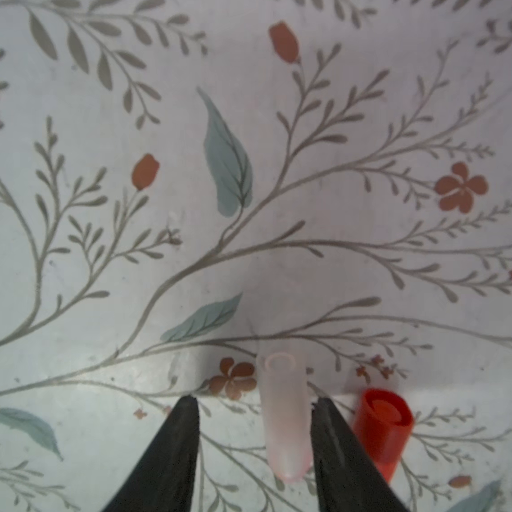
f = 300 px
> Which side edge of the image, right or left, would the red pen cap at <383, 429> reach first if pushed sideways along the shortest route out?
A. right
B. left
A
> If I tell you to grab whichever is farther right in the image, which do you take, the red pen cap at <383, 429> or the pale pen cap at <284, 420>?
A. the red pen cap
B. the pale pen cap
A
